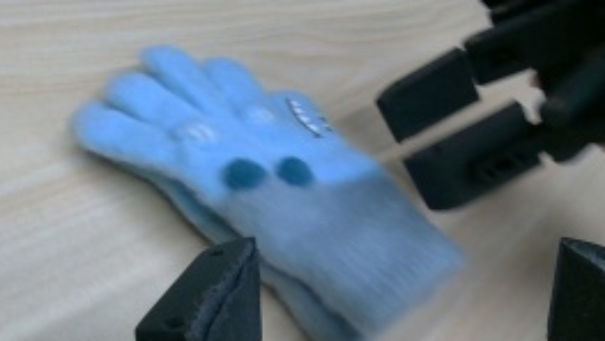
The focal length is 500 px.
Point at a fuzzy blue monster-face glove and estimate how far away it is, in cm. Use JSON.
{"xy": [235, 146], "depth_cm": 16.5}
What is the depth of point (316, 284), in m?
0.154
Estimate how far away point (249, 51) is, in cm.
23.5
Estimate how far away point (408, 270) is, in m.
0.166
